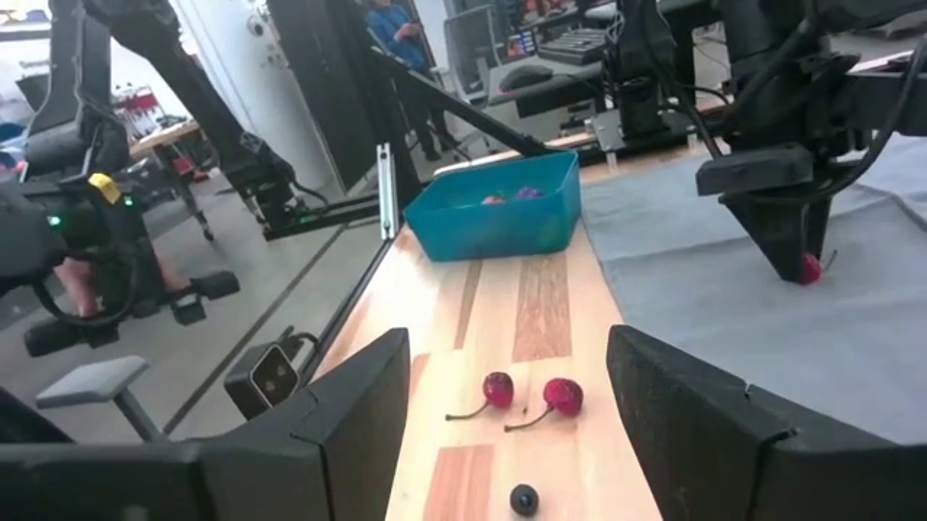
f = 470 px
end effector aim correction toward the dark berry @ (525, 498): 2.2cm right, 15.2cm down
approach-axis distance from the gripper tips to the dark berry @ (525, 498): 9.5cm
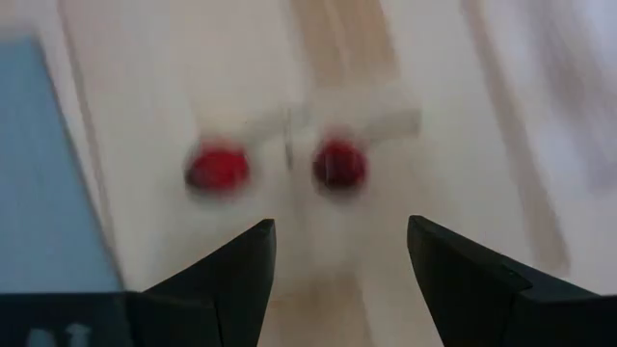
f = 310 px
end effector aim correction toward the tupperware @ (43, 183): 11.4cm left, 1.2cm up
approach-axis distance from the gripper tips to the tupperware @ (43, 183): 1.4cm
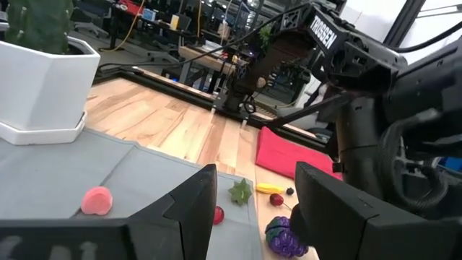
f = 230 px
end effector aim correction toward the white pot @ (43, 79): 25.0cm left, 1.8cm up
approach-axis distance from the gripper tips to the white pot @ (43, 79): 20.0cm
